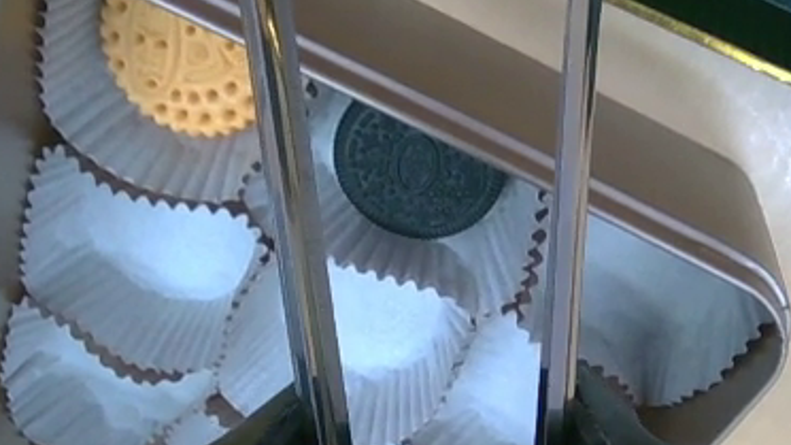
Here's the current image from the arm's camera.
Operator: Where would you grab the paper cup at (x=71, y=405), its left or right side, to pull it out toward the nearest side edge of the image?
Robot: left
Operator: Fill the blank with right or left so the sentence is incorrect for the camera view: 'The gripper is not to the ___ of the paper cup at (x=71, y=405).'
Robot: right
